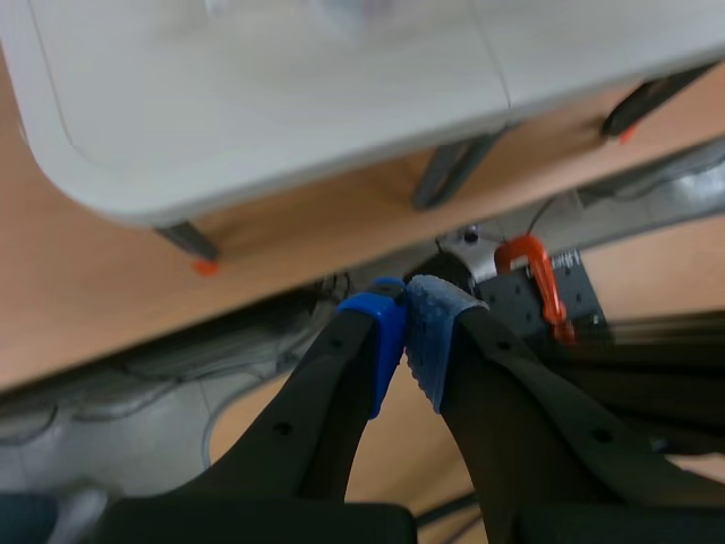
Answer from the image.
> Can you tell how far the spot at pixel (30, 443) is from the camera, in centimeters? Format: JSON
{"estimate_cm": 98.8}
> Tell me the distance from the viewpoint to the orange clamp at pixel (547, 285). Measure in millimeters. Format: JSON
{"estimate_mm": 429}
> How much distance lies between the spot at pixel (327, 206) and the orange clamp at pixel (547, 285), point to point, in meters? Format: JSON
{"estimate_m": 0.233}
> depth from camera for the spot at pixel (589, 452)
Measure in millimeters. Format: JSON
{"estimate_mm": 63}
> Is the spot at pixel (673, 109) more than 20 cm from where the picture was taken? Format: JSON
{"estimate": true}
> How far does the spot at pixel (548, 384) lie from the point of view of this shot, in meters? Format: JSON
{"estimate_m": 0.078}
